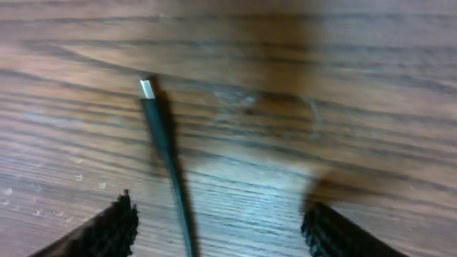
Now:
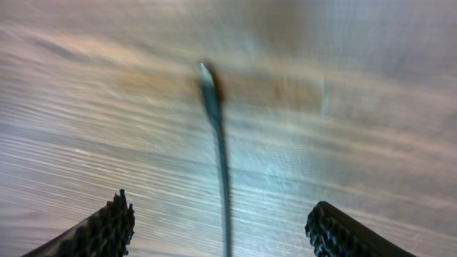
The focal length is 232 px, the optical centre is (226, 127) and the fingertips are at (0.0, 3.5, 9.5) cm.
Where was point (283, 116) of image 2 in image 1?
[260, 146]
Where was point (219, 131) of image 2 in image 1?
[174, 167]
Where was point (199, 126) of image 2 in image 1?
[151, 161]
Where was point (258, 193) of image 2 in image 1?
[235, 243]
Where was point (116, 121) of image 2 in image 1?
[47, 155]
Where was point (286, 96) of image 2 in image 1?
[262, 119]
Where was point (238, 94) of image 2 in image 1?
[197, 118]
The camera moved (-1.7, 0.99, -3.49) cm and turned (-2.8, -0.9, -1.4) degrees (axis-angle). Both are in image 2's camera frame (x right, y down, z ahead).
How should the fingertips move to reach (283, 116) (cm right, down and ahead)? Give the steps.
Match in image 1: (260, 146)
Lens distortion: small
Corrected for the turn = (260, 146) rotated by (2.8, 0.9, 1.4) degrees = (263, 136)
Shift in x = 263 - 283 = -20 px
Pixels from centre = 263 - 226 = 37 px
Depth = (focal length · move right - pixels from centre · move ahead) / shift = (232 · (-1.7) - 37 · (-3.49)) / (-20) = (-394.4 - (-129.13)) / (-20) = -265.27 / (-20) = 13.3 cm
Right of the camera = (x - centre x) · depth / focal length = (283 - 226) · 13.3 / 232 = 3.3 cm
Down from the camera = (y - centre y) · depth / focal length = (116 - 127) · 13.3 / 232 = -0.6 cm
From the fingertips = (right, down, depth) - fingertips = (3.3, -0.6, 13.3) - (0.0, 3.5, 9.5) = (3.3, -4.1, 3.8) cm
Between the fingers? no
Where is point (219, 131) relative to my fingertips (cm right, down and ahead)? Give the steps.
Match in image 1: (174, 167)
Lens distortion: small
Corrected for the turn = (174, 167) rotated by (2.8, 0.9, 1.4) degrees = (177, 154)
Shift in x = 177 - 219 = -42 px
Pixels from centre = 177 - 226 = -49 px
Depth = (focal length · move right - pixels from centre · move ahead) / shift = (232 · (-1.7) - (-49) · (-3.49)) / (-42) = (-394.4 - 171.01) / (-42) = -565.41 / (-42) = 13.5 cm
Right of the camera = (x - centre x) · depth / focal length = (219 - 226) · 13.5 / 232 = -0.4 cm
Down from the camera = (y - centre y) · depth / focal length = (131 - 127) · 13.5 / 232 = 0.2 cm
From the fingertips = (right, down, depth) - fingertips = (-0.4, 0.2, 13.5) - (0.0, 3.5, 9.5) = (-0.4, -3.3, 4.0) cm
Between the fingers? no
